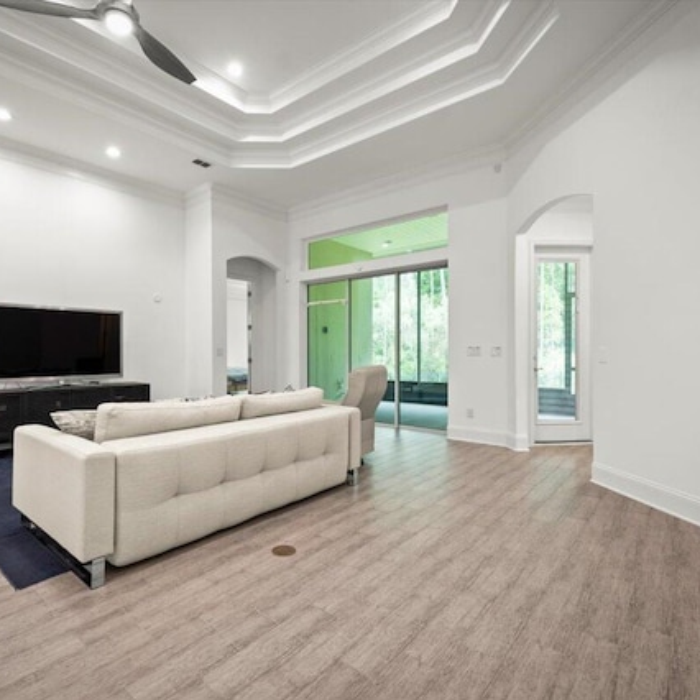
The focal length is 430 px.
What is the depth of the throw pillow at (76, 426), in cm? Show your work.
Opposite edges: (50, 418), (96, 418)
Actual size ≈ 26.3 cm
Size in the image = 96 - 50 = 46 px
Distance from the camera = focal length · actual size / size in the image = 430 · 26.3 / 46 = 245.8 cm
